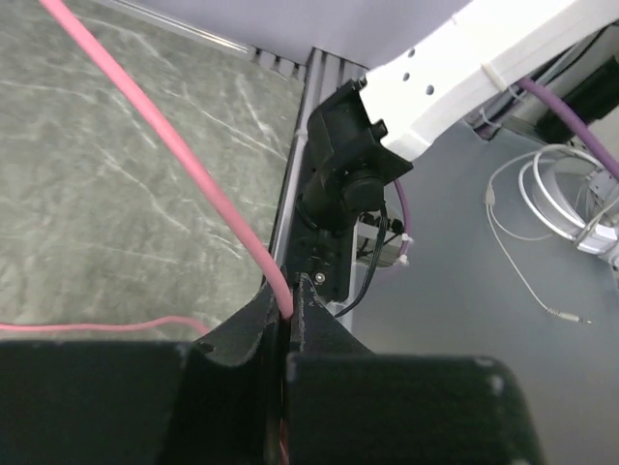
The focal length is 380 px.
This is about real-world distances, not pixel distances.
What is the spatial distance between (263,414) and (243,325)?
0.100 feet

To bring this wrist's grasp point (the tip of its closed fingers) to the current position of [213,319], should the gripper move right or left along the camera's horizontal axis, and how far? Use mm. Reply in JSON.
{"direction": "left", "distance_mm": 78}

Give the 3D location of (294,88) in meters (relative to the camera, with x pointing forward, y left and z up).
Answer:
(0.515, 0.019, 0.199)

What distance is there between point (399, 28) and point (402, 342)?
0.427m

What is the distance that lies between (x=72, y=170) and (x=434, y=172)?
434mm

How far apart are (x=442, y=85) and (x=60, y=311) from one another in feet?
1.083

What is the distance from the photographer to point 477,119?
2.000 feet

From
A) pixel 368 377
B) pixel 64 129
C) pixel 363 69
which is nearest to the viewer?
pixel 368 377

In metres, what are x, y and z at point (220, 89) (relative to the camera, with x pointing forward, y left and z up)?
(0.467, 0.109, 0.180)

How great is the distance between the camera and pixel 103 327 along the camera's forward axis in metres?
0.301

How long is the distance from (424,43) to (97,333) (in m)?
0.329

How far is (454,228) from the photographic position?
0.485 meters

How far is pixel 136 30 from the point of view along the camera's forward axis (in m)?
0.467

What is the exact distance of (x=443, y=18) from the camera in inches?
20.18

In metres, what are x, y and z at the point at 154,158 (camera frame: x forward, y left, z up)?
(0.390, 0.159, 0.079)

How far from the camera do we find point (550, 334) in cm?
45.5

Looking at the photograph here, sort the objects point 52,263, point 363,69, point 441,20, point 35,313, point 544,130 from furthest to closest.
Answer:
point 544,130 → point 363,69 → point 441,20 → point 52,263 → point 35,313

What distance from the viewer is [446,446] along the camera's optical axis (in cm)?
3.1

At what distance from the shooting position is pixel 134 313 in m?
0.313

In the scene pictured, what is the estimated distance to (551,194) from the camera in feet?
1.723

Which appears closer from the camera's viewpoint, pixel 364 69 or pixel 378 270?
pixel 378 270

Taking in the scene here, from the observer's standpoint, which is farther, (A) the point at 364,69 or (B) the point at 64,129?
(A) the point at 364,69

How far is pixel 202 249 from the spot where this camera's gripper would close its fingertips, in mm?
232

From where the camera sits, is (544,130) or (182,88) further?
(544,130)

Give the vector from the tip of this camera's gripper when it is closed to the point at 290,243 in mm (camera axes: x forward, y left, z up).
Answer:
(233, 12, 9)

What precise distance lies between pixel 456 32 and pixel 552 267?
39.4 cm

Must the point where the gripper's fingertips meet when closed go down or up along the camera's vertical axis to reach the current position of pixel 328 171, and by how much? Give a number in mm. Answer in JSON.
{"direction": "up", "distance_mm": 67}
